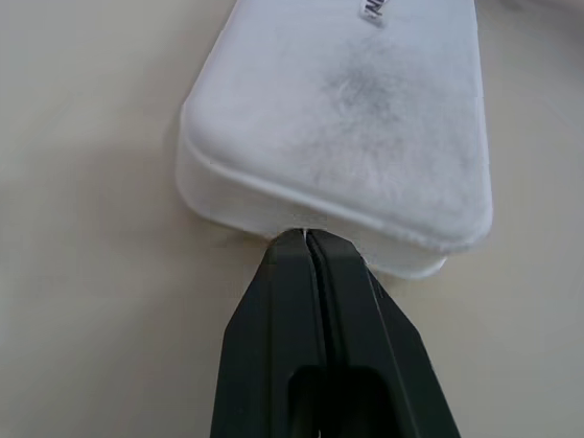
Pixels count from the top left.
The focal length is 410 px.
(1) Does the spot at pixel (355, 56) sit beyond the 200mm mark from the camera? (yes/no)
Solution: no
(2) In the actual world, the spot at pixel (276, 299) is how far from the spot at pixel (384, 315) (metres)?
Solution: 0.018m
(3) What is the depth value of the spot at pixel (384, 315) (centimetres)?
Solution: 6.6cm
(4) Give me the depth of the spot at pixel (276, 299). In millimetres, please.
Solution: 65mm
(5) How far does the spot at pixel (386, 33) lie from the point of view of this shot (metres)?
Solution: 0.121m
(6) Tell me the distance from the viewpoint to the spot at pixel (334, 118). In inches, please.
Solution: 3.9in
